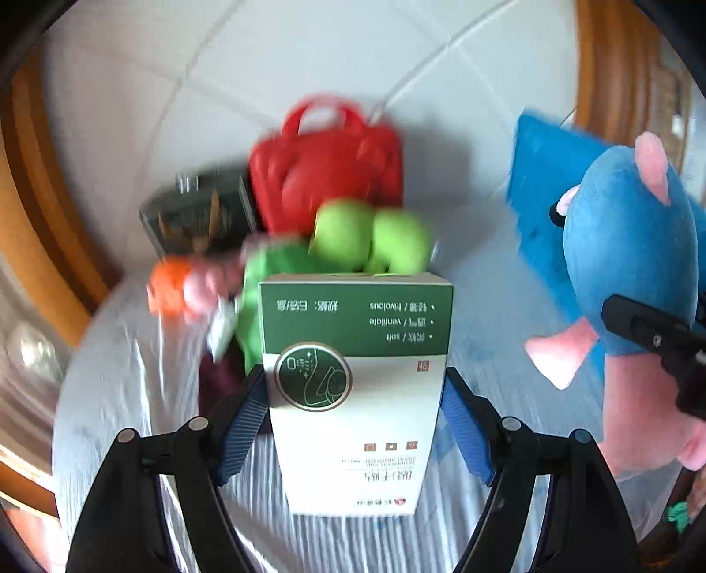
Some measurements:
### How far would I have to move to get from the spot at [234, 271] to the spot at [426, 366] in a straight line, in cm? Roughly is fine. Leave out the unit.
43

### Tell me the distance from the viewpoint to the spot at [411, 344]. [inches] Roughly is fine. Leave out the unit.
4

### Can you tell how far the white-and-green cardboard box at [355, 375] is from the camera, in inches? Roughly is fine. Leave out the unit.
4

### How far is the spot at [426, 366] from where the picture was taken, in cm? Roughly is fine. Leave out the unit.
10

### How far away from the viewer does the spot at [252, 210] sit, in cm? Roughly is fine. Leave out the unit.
50

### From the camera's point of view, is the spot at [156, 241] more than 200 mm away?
yes

